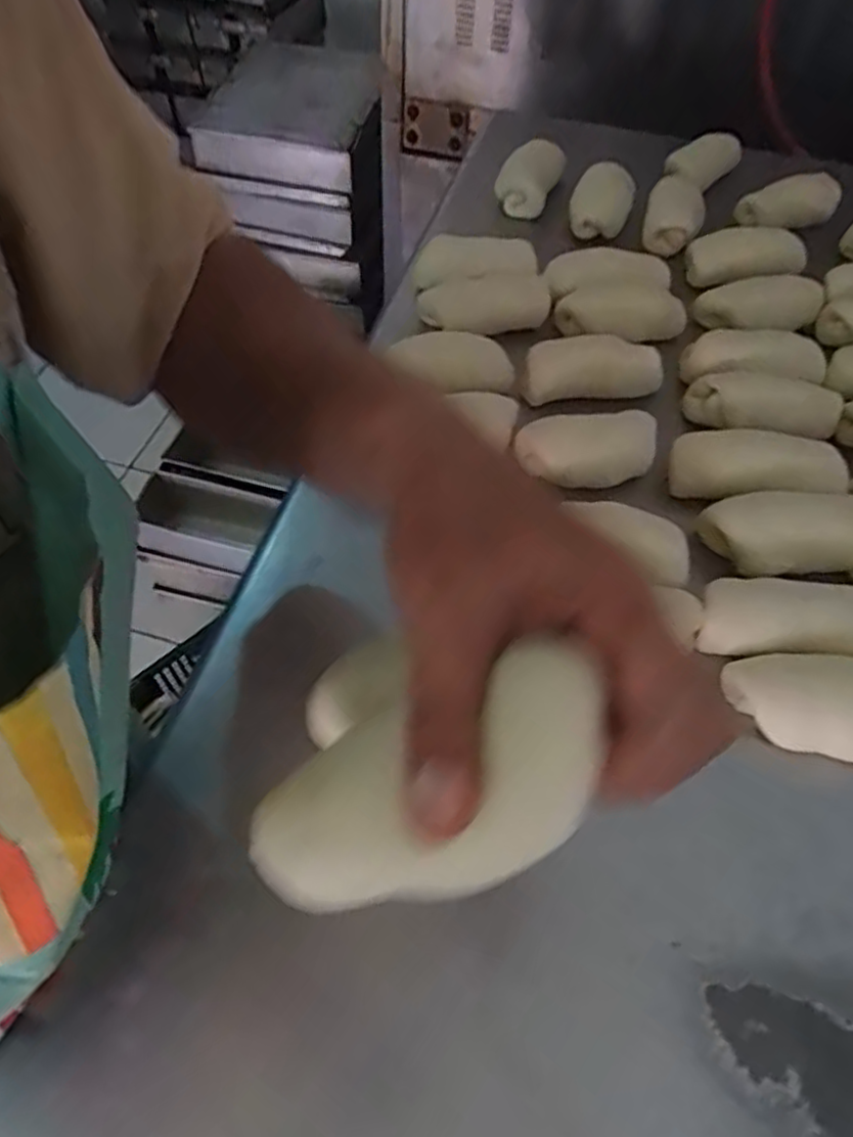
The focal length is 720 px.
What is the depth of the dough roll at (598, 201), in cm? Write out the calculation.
Edges: (604, 161), (604, 239)
Actual size ≈ 8.2 cm
Apparent size = 239 - 161 = 78 px
Distance = focal length * actual size / apparent size = 720 * 8.2 / 78 = 75.7 cm
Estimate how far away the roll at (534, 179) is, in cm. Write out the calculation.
Edges: (548, 140), (507, 216)
Actual size ≈ 9.5 cm
Apparent size = sqrt((548 - 507)^2 + (216 - 140)^2) = 86 px
Distance = focal length * actual size / apparent size = 720 * 9.5 / 86 = 79.5 cm
